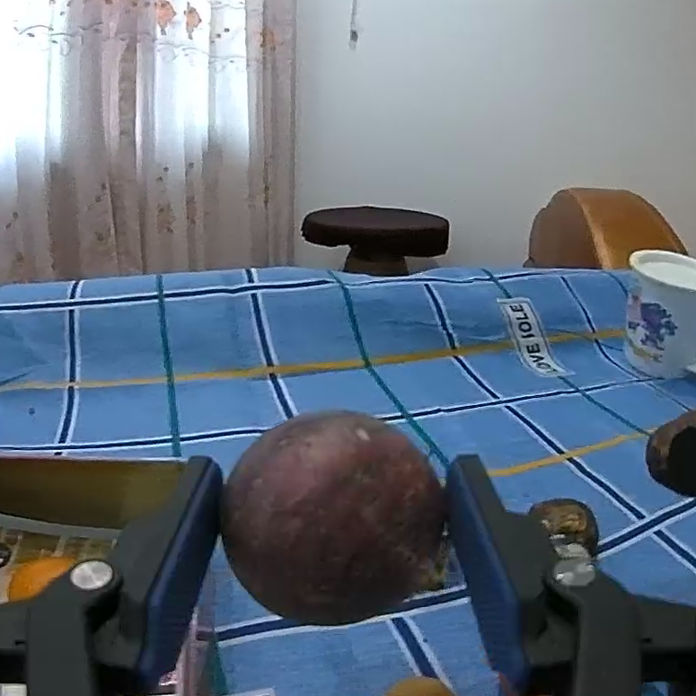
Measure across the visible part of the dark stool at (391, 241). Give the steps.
True size ≈ 58.4 cm
Edges: (302, 233), (447, 247)
Size in pixels = √((447 − 302)² + (247 − 233)²) = 146 px
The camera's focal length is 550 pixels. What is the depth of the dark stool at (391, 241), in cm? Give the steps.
Depth = focal length × true size / size in pixels = 550 × 58.4 / 146 = 220.0 cm
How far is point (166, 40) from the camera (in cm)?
154.3
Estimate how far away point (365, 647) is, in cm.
19.3
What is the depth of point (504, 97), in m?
2.275
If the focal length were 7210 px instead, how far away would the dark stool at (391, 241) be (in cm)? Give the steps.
Depth = focal length × true size / size in pixels = 7210 × 58.4 / 146 = 2884.0 cm
